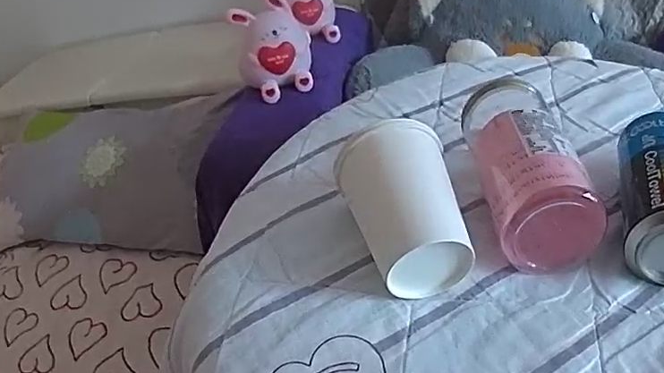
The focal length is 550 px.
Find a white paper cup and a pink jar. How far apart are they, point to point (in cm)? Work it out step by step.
White paper cup: at (391, 173), depth ~ 31.2 cm
Pink jar: at (550, 221), depth ~ 29.7 cm
Gap in the image plane ~ 9.3 cm
Depth gap = 31.2 - 29.7 = 1.5 cm
Distance = sqrt(gap in the image plane**2 + depth gap**2) = sqrt(9.3**2 + 1.5**2) = 9.4 cm
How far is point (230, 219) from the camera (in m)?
0.401
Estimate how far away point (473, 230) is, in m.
0.356
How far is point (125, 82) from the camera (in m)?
1.183
